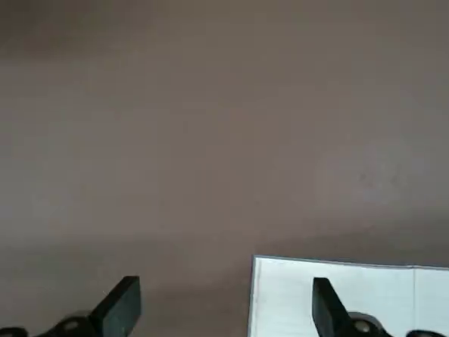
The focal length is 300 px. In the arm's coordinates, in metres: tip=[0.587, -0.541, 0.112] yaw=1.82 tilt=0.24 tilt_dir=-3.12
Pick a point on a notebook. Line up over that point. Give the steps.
Notebook: at (410, 298)
Spot straight below the gripper: (229, 253)
Gap right in the image ≈ 0.161 m
Gap up in the image ≈ -0.039 m
Image right, in the arm's axes = (cos(yaw), sin(yaw)) = (cos(1.82), sin(1.82)) = (-0.247, 0.969)
Image up, in the arm's axes = (-sin(yaw), cos(yaw)) = (-0.969, -0.247)
Move = gap right × image right + gap up × image up = 0.161 × (-0.247, 0.969) + (-0.039) × (-0.969, -0.247) = (-0.002, 0.166) m
Target = tip + move = (0.587, -0.541) + (-0.002, 0.166) = (0.585, -0.375) m
Distance to move = √((-0.002)² + 0.166²) = 0.166 m
Lined up to begin with (within 0.02 m)? 0.166 ≥ 0.02, so no
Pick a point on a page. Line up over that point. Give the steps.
Page: at (283, 335)
Spot straight below the gripper: (229, 253)
Gap right in the image ≈ 0.048 m
Gap up in the image ≈ -0.071 m
Image right, in the arm's axes = (cos(yaw), sin(yaw)) = (cos(1.82), sin(1.82)) = (-0.247, 0.969)
Image up, in the arm's axes = (-sin(yaw), cos(yaw)) = (-0.969, -0.247)
Move = gap right × image right + gap up × image up = 0.048 × (-0.247, 0.969) + (-0.071) × (-0.969, -0.247) = (0.057, 0.064) m
Target = tip + move = (0.587, -0.541) + (0.057, 0.064) = (0.644, -0.477) m
Distance to move = √(0.057² + 0.064²) = 0.086 m
Lined up to begin with (within 0.02 m)? 0.086 ≥ 0.02, so no
